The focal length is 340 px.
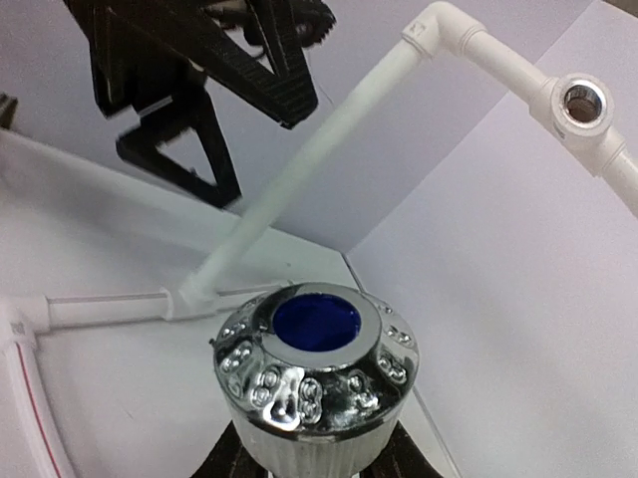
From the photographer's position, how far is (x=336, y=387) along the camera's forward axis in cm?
5.4

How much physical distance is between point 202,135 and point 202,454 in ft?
0.87

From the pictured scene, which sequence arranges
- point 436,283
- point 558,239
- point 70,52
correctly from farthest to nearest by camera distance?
point 436,283 > point 558,239 > point 70,52

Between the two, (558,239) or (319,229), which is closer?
(558,239)

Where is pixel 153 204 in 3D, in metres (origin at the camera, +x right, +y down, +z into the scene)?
(-0.227, -0.050, 0.456)

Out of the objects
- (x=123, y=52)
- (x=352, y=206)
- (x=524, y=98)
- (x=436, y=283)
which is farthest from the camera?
(x=352, y=206)

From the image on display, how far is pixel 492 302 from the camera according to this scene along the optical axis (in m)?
0.56

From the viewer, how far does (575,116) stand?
0.14 meters

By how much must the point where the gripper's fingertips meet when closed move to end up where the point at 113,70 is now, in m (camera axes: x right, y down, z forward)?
(-0.086, -0.123, 0.022)

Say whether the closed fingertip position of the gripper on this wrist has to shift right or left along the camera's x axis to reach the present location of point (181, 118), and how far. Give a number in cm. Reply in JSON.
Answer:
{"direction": "left", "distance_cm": 8.2}

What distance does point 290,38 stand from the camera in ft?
0.38

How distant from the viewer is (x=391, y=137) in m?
0.62

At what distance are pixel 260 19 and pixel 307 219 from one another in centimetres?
59.0

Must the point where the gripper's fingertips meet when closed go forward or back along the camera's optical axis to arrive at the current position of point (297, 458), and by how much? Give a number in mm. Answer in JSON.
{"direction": "back", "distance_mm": 40}

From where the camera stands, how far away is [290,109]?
0.12m

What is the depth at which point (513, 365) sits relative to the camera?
1.633ft

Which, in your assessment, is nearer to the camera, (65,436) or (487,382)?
(65,436)

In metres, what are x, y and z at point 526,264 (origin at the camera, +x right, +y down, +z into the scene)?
(0.383, 0.044, 0.529)

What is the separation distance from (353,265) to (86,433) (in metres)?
0.68

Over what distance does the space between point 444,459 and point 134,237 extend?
0.58 m

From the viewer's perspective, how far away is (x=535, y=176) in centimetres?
54.9

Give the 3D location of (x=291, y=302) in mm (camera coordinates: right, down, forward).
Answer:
(-4, 13, 68)

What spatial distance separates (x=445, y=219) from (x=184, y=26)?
0.66 metres

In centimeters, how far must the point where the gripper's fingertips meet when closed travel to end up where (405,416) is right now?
48.3

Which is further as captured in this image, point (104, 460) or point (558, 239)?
point (558, 239)

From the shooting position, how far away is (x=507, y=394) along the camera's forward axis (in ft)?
1.60

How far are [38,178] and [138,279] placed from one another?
0.19 meters
